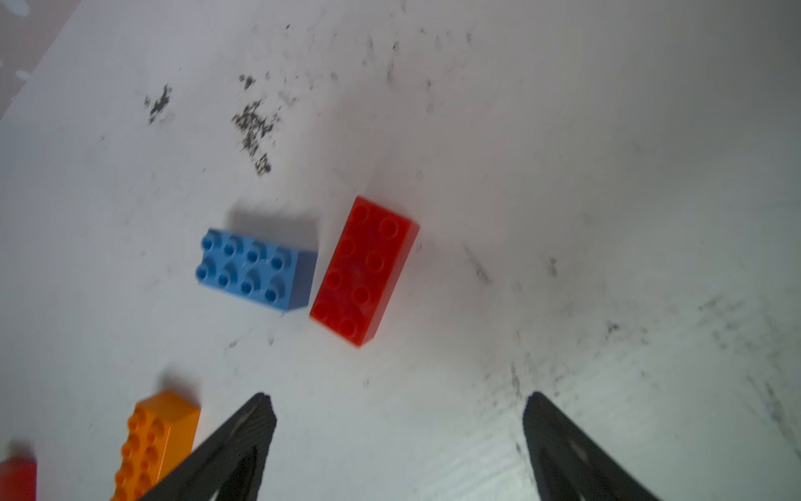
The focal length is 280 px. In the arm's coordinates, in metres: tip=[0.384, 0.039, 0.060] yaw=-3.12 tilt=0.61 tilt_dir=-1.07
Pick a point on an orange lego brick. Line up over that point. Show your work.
Orange lego brick: pixel (162, 423)
Going straight down, the gripper lands at: (432, 360)
Offset right in the picture ~ -0.159 m
Offset up in the picture ~ -0.044 m
Picture right, in the arm's axes = (cos(yaw), sin(yaw)) = (cos(-3.12), sin(-3.12)) = (-1.000, -0.022)
Picture up, in the arm's axes = (-sin(yaw), cos(yaw)) = (0.022, -1.000)
Move = offset right * picture right + offset up * picture up = -0.159 * (-1.000, -0.022) + (-0.044) * (0.022, -1.000) = (0.158, 0.047) m
Target = tip + move = (0.384, 0.039) + (0.158, 0.047) = (0.542, 0.086) m
Distance to move = sqrt(0.158**2 + 0.047**2) = 0.165 m
Lined up before moving (within 0.02 m)? 0.165 >= 0.02, so no
